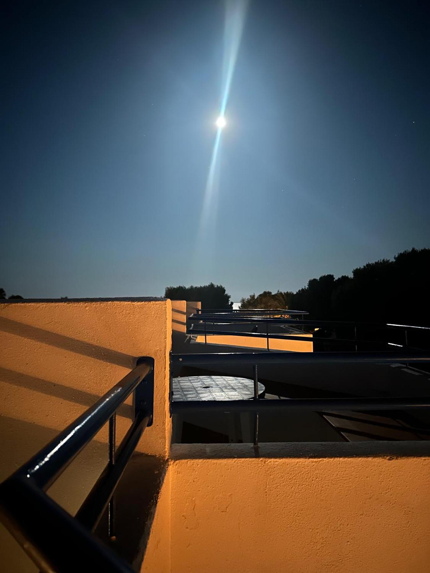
- the railing post at (111, 465) camera distance (inches): 34.3
